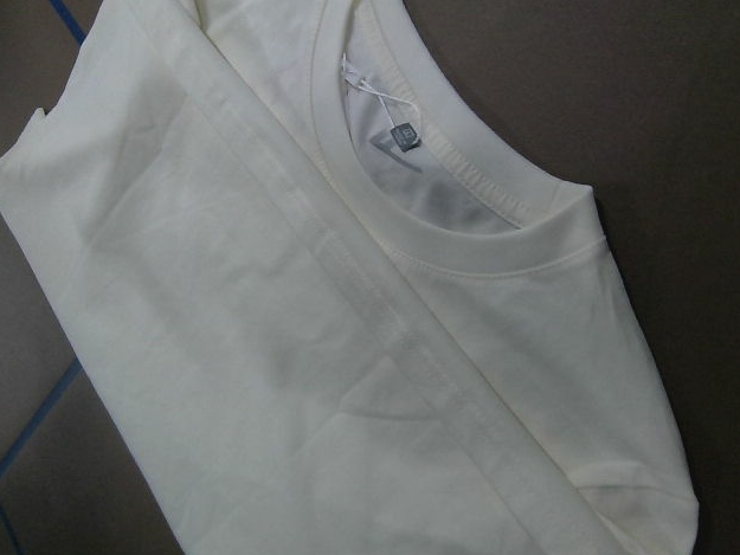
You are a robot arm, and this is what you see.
| range to the point at [677, 210] | 22.8 cm. |
| dist the point at [95, 111] to the point at [703, 144] | 39.5 cm. |
| estimated depth of the point at [703, 144] | 22.1 cm. |
| distance camera to the point at [709, 212] | 22.2 cm. |
